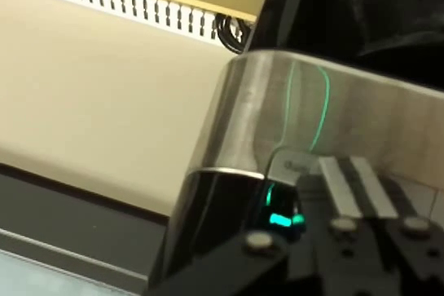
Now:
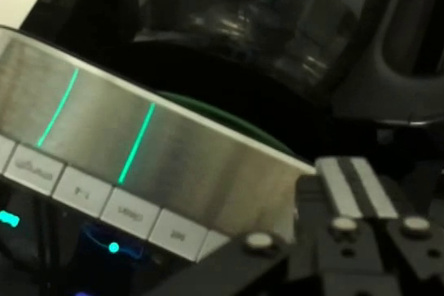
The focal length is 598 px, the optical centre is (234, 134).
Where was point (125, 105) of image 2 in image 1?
[416, 106]
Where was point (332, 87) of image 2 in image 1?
out of view
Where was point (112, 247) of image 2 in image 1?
hidden
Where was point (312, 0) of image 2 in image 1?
out of view
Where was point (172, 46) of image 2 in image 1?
[411, 49]
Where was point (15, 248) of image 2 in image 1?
hidden
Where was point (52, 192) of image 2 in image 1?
hidden
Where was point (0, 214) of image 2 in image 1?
hidden
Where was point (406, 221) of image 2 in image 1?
on the gripper
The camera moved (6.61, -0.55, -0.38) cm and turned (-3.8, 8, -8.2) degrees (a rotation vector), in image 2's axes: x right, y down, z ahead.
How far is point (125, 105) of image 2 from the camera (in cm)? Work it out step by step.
In image 1: (416, 106)
Lens distortion: small
Corrected for the turn = (416, 106) rotated by (3.8, -8, 8.2) degrees = (334, 87)
Shift in x = 334 - 125 = 209 px
Pixels from centre = 334 - 234 = 100 px
Depth = (focal length * move right - pixels from centre * move ahead) / shift = (598 * 6.61 - 100 * (-0.38)) / 209 = (3952.78 - (-38)) / 209 = 3990.78 / 209 = 19.1 cm
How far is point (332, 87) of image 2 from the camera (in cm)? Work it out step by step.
In image 1: out of view, so can't triangulate
Depth ~ 23.3 cm
